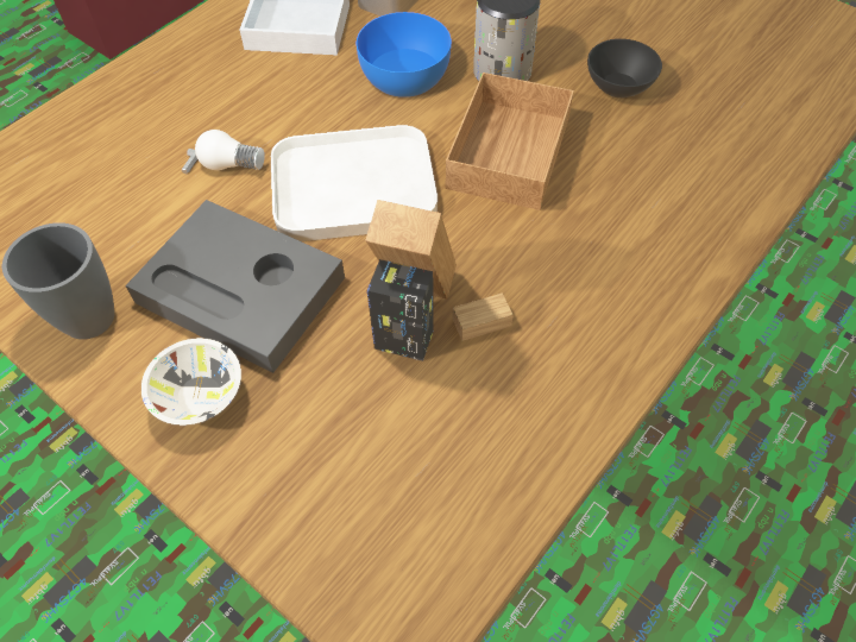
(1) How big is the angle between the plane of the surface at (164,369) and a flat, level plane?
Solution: approx. 56 deg
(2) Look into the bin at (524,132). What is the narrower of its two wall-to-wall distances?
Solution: approx. 11 cm
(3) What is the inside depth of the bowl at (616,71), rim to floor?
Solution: approx. 3 cm
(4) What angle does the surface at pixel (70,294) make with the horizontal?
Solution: approx. 88 deg
